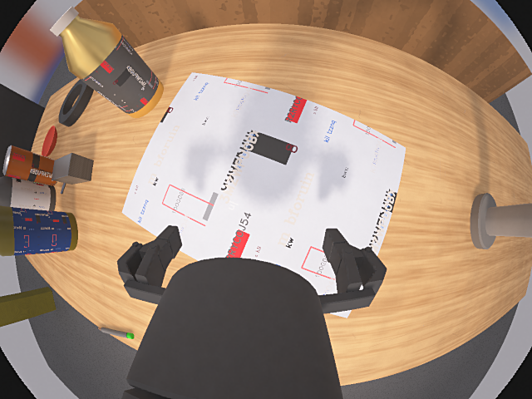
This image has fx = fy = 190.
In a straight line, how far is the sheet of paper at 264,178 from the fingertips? 2.8 in
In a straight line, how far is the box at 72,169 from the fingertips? 10.7 in
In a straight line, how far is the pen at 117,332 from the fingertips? 10.7 in
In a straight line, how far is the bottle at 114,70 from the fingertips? 8.6 in
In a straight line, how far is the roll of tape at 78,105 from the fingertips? 16.4 in
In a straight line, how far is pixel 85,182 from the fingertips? 11.5 in
